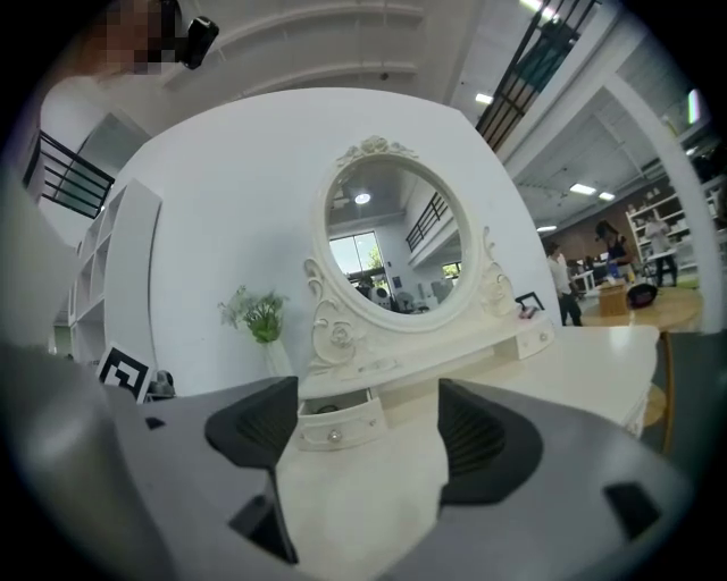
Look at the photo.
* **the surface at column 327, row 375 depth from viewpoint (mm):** 383
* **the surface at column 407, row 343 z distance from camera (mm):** 455
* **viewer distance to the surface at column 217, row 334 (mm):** 484
